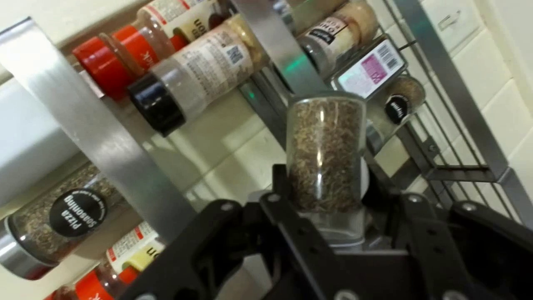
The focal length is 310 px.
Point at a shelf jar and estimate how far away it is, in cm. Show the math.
Pixel: (78, 211)
Opposite edges: (35, 198), (76, 248)
Apparent size = √((76 − 35)² + (248 − 198)²) = 65 px
True size ≈ 4.0 cm
Distance from the camera = focal length × true size / apparent size = 310 × 4.0 / 65 = 19.1 cm
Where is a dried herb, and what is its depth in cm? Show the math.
Pixel: (326, 166)
Opposite edges: (324, 211), (326, 97)
Apparent size = √((326 − 324)² + (211 − 97)²) = 114 px
True size ≈ 5.6 cm
Distance from the camera = focal length × true size / apparent size = 310 × 5.6 / 114 = 15.2 cm
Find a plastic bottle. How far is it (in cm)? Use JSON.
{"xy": [339, 36], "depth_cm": 27.6}
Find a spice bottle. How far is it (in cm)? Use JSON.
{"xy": [326, 146], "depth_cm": 14.9}
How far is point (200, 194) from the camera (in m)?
0.276
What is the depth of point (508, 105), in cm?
43.8
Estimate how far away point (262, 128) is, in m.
0.298
